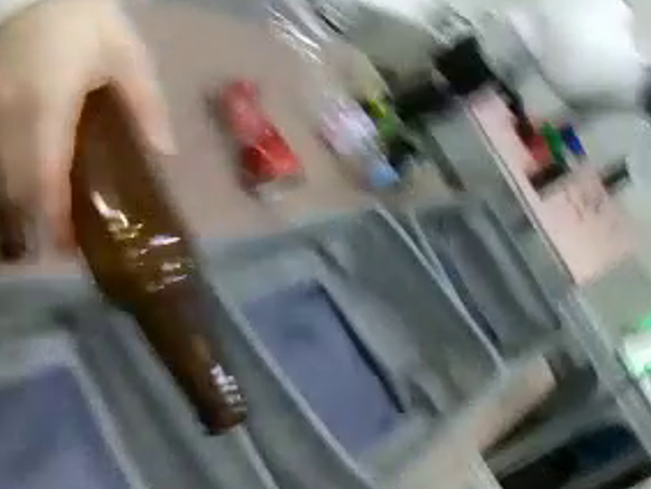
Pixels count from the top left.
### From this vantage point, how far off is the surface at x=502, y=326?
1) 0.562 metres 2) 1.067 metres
2)

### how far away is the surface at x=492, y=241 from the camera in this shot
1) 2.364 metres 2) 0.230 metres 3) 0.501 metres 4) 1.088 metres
4)

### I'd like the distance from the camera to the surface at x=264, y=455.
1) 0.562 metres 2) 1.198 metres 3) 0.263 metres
1)

